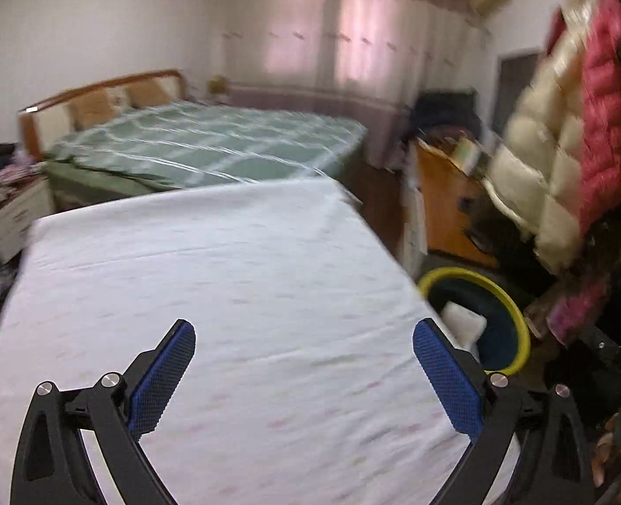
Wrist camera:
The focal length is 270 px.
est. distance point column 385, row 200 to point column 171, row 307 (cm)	235.3
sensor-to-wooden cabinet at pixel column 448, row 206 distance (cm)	103.1
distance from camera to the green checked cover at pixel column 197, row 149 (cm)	126.1
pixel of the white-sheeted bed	column 224, row 276
